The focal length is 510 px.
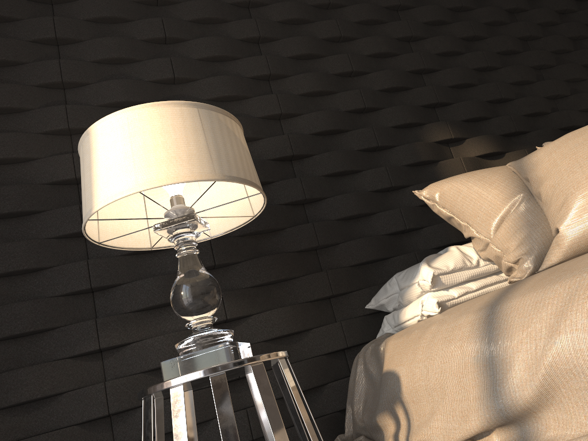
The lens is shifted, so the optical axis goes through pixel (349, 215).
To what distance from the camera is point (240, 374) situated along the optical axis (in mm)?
1344

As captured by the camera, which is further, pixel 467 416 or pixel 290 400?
pixel 290 400

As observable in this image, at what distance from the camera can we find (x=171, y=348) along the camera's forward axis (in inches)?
64.8

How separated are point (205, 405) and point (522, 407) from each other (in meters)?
1.08

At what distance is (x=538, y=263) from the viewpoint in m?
1.36

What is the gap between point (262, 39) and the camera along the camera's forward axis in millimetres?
2271

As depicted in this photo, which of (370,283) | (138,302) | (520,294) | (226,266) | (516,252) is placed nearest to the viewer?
(520,294)

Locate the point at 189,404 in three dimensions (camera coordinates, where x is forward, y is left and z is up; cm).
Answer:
(133, 42, -50)

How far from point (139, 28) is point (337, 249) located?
3.99 ft

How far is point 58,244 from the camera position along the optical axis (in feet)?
5.50

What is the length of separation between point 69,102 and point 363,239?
1226 millimetres

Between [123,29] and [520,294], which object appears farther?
[123,29]

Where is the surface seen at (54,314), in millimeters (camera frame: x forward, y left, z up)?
(1587, 926, -313)

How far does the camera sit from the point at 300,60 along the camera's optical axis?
2313 millimetres

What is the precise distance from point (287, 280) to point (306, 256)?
0.12m

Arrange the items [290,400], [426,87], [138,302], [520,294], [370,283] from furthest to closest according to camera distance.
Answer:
[426,87] → [370,283] → [138,302] → [290,400] → [520,294]

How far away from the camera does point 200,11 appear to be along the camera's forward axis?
219 centimetres

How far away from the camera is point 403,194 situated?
2223 millimetres

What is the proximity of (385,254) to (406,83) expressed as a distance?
89 centimetres

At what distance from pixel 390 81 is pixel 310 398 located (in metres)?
1.46

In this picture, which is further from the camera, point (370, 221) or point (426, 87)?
point (426, 87)

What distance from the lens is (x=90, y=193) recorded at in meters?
1.18

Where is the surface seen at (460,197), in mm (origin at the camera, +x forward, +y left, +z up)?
(1656, -363, 60)
